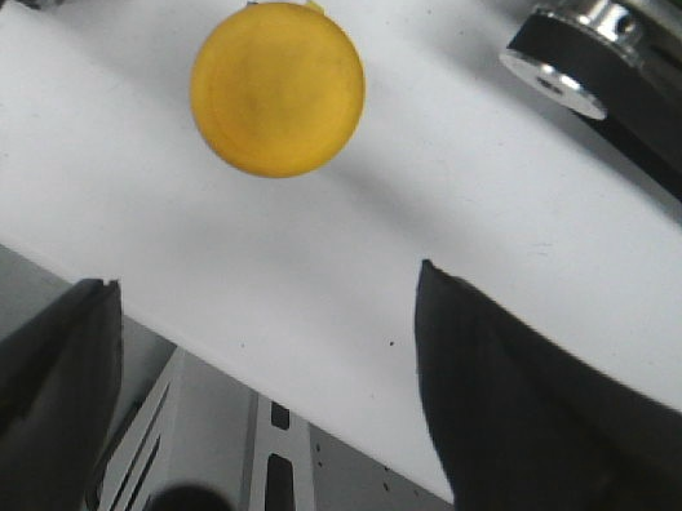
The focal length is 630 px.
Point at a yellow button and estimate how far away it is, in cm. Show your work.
Location: (278, 71)
Edge pixels: (277, 3), (277, 176)
Span in pixels = 176 − 3 = 173 px
Real span ≈ 3.7 cm
Distance from the camera = focal length × real span / span in pixels = 630 × 3.7 / 173 = 13.5 cm
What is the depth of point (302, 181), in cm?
21.7
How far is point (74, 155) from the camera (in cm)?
21.4
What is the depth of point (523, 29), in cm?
14.8
